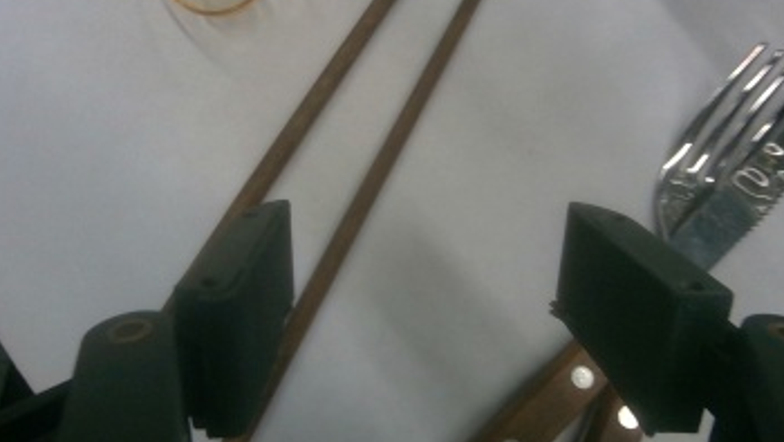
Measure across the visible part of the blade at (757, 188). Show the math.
True size ≈ 1.6 cm
Edges: (734, 166), (773, 203)
Size in pixels = √((773 − 734)² + (203 − 166)²) = 54 px
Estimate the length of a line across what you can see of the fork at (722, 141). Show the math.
True size ≈ 1.9 cm
Edges: (695, 118), (743, 159)
Size in pixels = √((743 − 695)² + (159 − 118)²) = 63 px
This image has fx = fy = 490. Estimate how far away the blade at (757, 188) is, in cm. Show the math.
Distance from the camera = focal length × true size / size in pixels = 490 × 1.6 / 54 = 14.5 cm
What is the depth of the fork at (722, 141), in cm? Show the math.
Distance from the camera = focal length × true size / size in pixels = 490 × 1.9 / 63 = 14.8 cm
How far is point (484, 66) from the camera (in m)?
0.156
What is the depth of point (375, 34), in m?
0.154
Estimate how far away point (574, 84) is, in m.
0.157
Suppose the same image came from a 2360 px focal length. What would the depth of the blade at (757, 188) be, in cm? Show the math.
Distance from the camera = focal length × true size / size in pixels = 2360 × 1.6 / 54 = 69.9 cm
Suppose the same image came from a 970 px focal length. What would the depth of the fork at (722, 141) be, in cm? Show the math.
Distance from the camera = focal length × true size / size in pixels = 970 × 1.9 / 63 = 29.3 cm
